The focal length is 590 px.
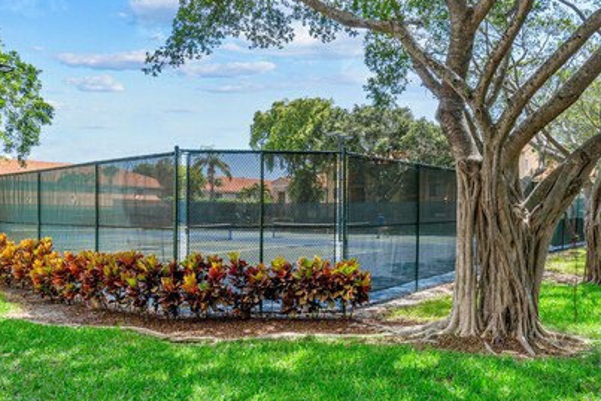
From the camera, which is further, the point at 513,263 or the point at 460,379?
the point at 513,263

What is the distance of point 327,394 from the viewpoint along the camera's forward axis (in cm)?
443

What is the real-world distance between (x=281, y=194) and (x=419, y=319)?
2670 millimetres

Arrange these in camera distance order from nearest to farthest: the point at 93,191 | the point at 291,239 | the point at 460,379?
the point at 460,379, the point at 291,239, the point at 93,191

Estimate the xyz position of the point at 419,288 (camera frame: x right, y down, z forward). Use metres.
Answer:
(2.28, 1.69, 11.25)

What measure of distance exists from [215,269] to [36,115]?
19.0 meters

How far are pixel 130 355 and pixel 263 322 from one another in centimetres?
246

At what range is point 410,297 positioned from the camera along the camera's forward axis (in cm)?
1023

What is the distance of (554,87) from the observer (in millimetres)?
16562

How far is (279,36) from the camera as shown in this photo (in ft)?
30.8

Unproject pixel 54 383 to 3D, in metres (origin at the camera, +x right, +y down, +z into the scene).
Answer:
(-1.99, 1.49, 4.80)

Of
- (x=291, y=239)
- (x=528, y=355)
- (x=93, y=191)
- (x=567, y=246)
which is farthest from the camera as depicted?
(x=567, y=246)

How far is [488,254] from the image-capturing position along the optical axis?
263 inches

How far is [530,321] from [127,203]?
22.1ft

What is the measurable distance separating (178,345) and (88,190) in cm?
568

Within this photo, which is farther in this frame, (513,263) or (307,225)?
(307,225)

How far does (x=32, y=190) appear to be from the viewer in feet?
44.0

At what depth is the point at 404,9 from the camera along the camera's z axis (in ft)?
28.5

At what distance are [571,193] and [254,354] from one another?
156 inches

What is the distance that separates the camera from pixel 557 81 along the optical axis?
1610 centimetres

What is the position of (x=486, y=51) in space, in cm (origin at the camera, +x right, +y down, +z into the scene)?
(362, -289, 1151)

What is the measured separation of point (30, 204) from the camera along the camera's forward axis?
533 inches

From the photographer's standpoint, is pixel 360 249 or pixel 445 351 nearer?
pixel 445 351
